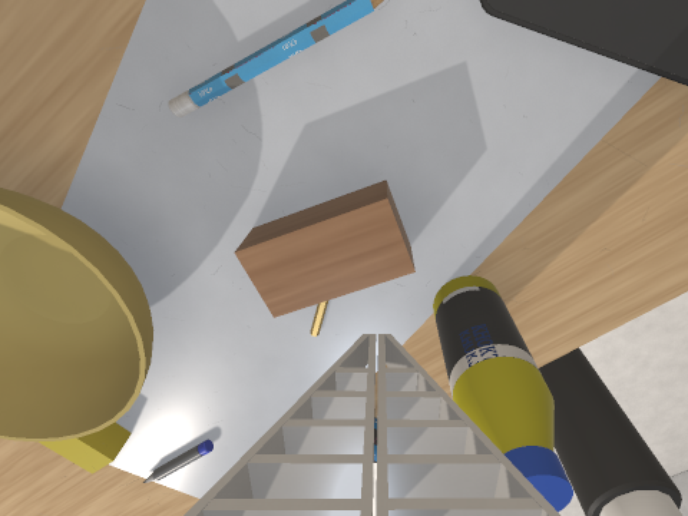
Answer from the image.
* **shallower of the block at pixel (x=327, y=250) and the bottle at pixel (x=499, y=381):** the bottle
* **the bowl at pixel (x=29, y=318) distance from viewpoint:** 30.5 centimetres
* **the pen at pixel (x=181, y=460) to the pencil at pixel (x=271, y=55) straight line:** 34.0 centimetres
